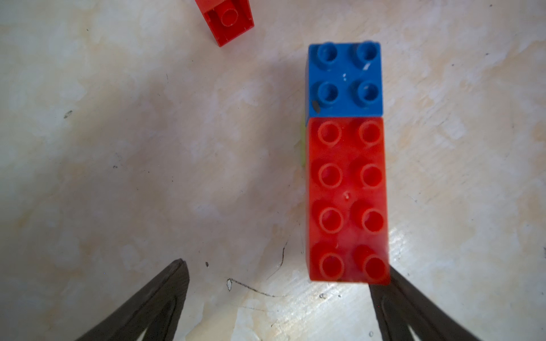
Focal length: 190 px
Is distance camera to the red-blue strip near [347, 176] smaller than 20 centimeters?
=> yes
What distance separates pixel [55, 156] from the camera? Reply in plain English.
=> Around 15 centimeters.
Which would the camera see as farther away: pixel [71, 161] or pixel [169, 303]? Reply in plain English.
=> I think pixel [71, 161].
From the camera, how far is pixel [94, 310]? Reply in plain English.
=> It's about 14 centimeters away.
